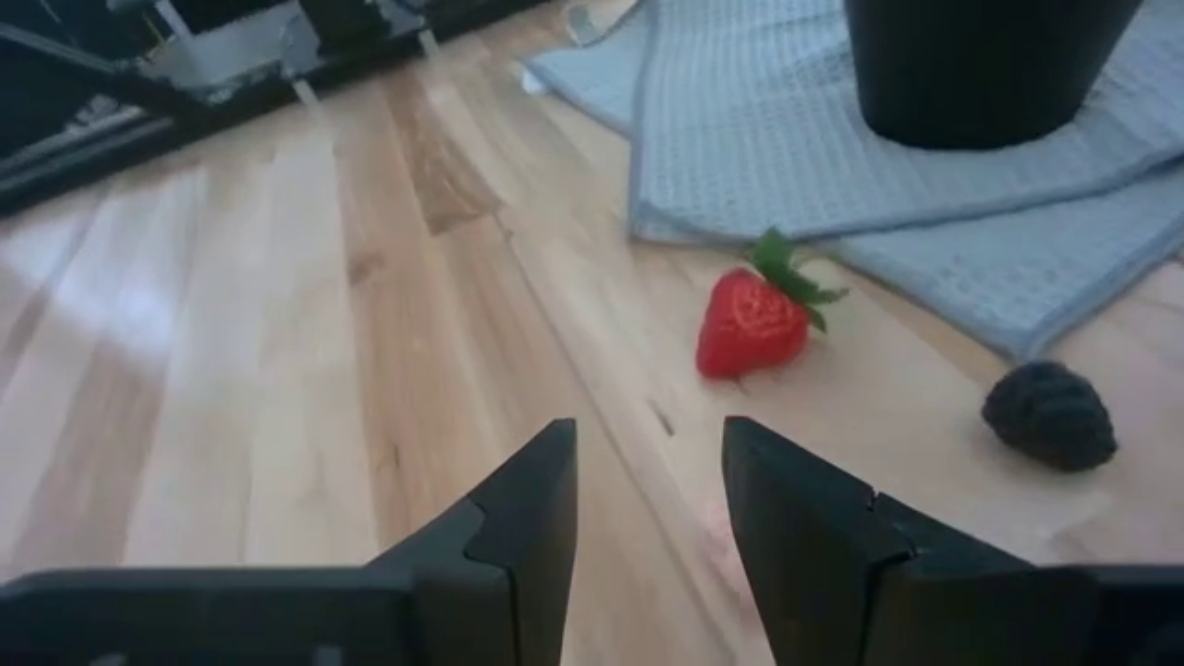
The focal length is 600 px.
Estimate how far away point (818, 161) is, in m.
0.25
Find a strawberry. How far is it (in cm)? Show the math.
Position in the image: (763, 315)
Opposite edges: (711, 378), (798, 273)
Size in pixels = √((798 − 711)² + (378 − 273)²) = 136 px
Real size ≈ 4.1 cm
Distance = focal length × real size / size in pixels = 600 × 4.1 / 136 = 18.1 cm
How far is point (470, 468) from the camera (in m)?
0.19
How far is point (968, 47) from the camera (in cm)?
20.4
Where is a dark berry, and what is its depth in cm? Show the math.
Position in the image: (1046, 415)
Opposite edges: (1034, 458), (1076, 375)
Size in pixels = √((1076 − 1034)² + (458 − 375)²) = 93 px
Real size ≈ 2.2 cm
Distance = focal length × real size / size in pixels = 600 × 2.2 / 93 = 14.2 cm
